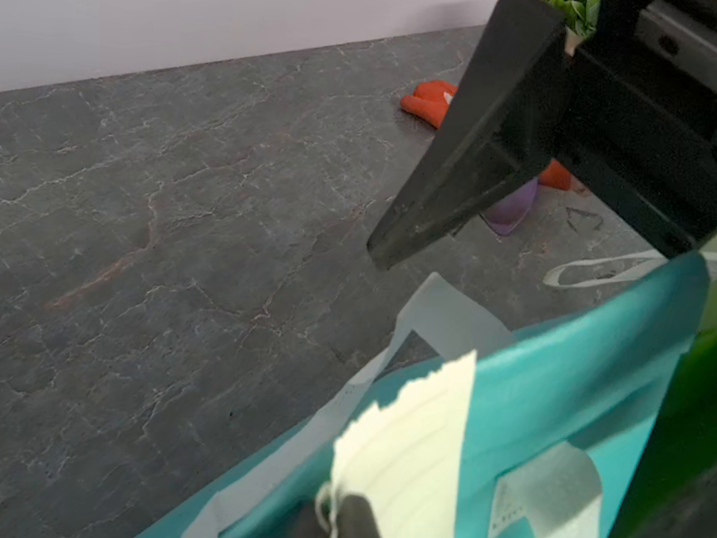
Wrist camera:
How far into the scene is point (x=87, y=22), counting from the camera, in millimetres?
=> 421 millimetres
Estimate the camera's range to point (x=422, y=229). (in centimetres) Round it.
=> 15 centimetres
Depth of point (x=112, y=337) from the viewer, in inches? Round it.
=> 13 inches
